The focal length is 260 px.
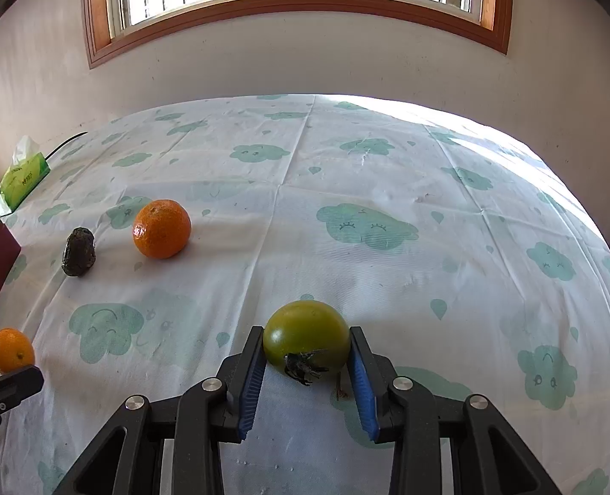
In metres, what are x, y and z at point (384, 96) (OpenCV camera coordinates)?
(0.246, -0.475, 0.697)

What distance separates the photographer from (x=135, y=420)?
5.1cm

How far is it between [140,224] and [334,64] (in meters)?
0.761

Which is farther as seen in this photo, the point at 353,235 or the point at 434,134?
the point at 434,134

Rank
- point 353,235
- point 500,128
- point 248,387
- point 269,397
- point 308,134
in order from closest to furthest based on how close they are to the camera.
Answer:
point 248,387 < point 269,397 < point 353,235 < point 308,134 < point 500,128

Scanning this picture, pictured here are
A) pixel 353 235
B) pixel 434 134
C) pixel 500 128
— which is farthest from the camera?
pixel 500 128

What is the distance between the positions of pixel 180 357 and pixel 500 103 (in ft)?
3.402

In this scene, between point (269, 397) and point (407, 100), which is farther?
point (407, 100)

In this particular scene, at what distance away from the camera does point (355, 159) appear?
0.818 feet

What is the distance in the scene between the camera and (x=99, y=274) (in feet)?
0.496

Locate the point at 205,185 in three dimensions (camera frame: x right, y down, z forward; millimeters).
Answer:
(-89, -57, 220)

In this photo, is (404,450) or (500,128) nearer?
(404,450)

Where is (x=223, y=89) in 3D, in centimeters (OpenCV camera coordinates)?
(-26.8, -53.2, 72.9)

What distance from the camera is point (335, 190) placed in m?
0.209

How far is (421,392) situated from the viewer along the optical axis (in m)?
0.068

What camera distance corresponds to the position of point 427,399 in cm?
6.4

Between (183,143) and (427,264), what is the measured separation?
31.3 centimetres

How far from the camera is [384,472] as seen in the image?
0.251 ft

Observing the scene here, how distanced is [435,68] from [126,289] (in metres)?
0.902

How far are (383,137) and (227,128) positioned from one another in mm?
204

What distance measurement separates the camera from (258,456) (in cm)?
8.3

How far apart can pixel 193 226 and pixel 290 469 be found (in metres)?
0.167

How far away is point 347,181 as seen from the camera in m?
0.219
